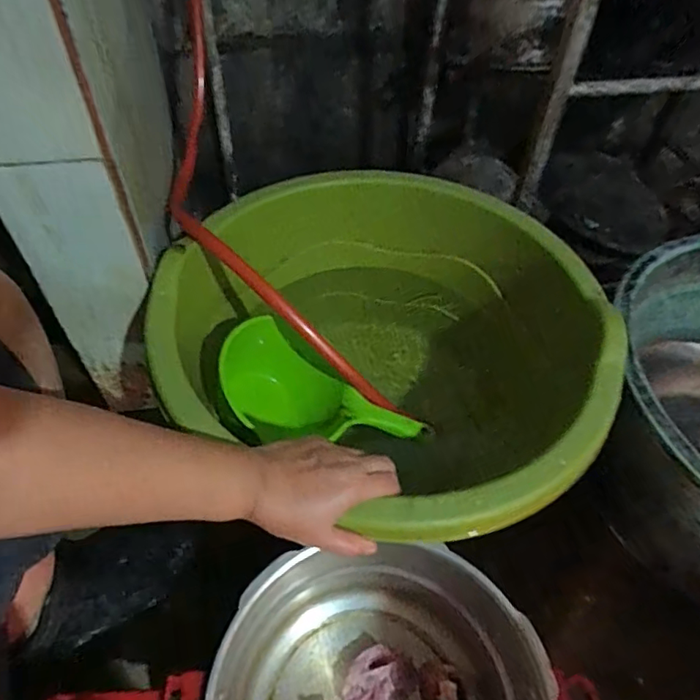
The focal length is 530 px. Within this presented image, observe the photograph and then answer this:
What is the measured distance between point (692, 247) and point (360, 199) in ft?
1.454

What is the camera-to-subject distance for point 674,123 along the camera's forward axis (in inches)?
46.25

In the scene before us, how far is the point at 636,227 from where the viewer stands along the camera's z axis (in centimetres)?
103.5

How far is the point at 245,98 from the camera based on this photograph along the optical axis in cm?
98.0

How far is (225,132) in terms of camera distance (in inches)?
39.67

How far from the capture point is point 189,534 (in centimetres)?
64.5

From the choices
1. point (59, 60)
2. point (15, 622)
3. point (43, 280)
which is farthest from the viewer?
point (43, 280)

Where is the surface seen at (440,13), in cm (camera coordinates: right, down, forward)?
(15.8, -58.8, 92.8)

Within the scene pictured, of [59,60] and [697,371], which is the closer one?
[59,60]

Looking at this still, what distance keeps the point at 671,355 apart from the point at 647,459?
0.641 ft

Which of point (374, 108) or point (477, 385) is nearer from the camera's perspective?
point (477, 385)

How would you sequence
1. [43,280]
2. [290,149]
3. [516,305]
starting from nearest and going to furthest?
[43,280]
[516,305]
[290,149]

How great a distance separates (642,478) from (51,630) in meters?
0.703

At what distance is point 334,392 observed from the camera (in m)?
0.684

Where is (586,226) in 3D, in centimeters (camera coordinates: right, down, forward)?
(44.9, -23.4, 100.7)

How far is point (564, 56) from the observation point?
23.78 inches

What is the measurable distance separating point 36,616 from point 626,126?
133.4 cm

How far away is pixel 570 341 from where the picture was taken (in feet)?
2.512

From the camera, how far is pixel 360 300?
82.4 cm

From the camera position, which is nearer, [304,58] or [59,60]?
[59,60]

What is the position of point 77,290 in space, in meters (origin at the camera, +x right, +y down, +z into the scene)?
(-0.297, -0.065, 0.580)

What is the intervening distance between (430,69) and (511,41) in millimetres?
184

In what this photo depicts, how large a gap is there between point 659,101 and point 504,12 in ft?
1.799
